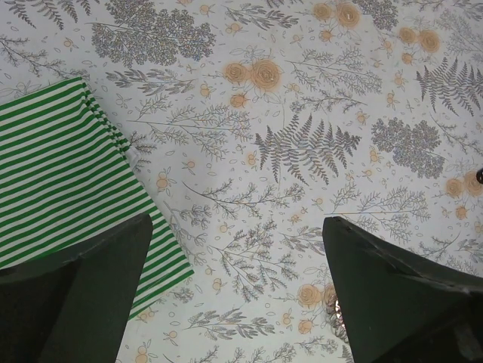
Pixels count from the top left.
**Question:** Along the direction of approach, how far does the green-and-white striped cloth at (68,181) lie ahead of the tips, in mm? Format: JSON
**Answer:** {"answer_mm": 131}

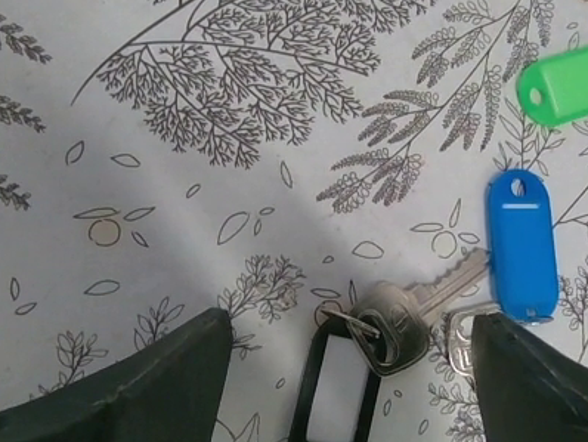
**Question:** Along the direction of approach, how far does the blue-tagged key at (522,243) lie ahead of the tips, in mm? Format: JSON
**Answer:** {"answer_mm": 33}

